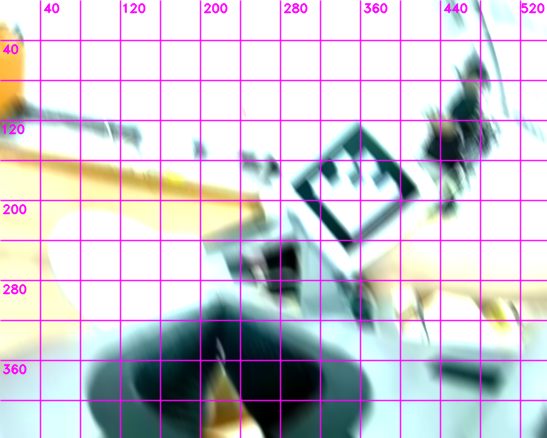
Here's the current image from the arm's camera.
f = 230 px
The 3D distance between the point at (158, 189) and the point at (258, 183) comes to 1.642 m.
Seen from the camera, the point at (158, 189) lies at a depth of 0.287 m.
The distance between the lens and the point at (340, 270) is 0.132 m.
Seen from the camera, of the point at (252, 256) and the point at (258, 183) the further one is the point at (258, 183).
